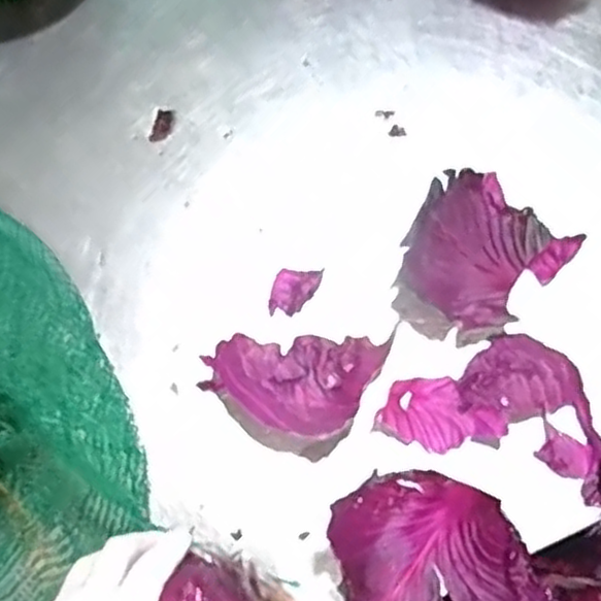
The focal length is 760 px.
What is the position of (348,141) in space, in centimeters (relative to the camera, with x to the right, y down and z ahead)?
(4.0, -13.0, 62.1)

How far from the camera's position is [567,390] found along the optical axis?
53.5cm

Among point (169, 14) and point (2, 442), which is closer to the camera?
point (2, 442)

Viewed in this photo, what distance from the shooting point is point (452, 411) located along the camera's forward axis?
1.760ft

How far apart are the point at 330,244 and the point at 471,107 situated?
0.169 meters

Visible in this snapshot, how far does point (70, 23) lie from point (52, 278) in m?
0.265

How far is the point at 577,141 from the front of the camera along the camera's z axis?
0.608 meters

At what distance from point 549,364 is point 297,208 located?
224mm

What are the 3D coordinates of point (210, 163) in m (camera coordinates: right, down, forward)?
(-0.073, -0.111, 0.613)

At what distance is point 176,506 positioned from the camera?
20.56 inches

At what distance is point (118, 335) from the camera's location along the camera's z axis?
565 millimetres

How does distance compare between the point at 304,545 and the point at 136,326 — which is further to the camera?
the point at 136,326

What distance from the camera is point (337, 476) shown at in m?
0.529

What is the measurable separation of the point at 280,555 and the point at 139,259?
243 mm

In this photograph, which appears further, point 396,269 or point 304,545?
point 396,269

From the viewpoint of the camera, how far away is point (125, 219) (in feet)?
1.948

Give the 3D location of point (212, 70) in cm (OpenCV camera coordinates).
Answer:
(-7.4, -19.5, 64.0)

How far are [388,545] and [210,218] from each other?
0.912 ft

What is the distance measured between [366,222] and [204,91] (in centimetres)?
17.8

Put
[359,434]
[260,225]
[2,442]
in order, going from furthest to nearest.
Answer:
[260,225], [359,434], [2,442]

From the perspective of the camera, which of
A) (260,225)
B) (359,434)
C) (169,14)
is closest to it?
(359,434)

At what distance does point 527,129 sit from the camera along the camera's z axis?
24.20 inches

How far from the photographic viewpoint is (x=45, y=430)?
19.27 inches
